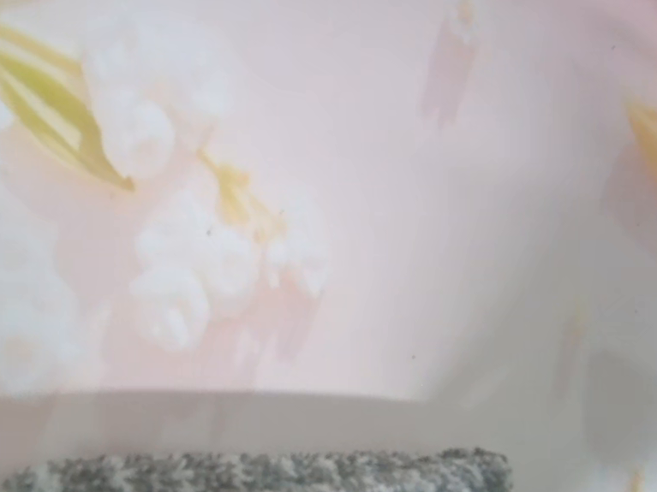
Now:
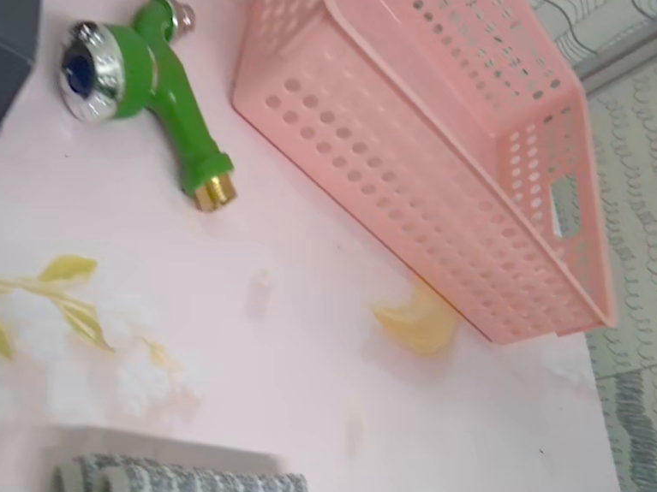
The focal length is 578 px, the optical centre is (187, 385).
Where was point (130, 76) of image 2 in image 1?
out of view
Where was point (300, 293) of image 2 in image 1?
[523, 67]
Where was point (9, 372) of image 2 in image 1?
out of view
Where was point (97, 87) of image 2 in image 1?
out of view
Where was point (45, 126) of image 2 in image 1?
out of view
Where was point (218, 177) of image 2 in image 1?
out of view
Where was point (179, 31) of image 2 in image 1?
out of view
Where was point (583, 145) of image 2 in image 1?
out of view
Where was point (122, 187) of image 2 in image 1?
out of view
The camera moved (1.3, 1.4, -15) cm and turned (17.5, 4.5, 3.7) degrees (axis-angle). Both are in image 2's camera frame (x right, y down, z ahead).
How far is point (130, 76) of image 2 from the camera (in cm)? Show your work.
Match in image 1: out of view, so can't triangulate
Estimated depth ~ 25.4 cm
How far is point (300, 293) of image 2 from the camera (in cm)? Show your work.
Match in image 1: (523, 67)
Lens distortion: small, but non-square pixels can throw off triangulation
Estimated depth ~ 34.7 cm
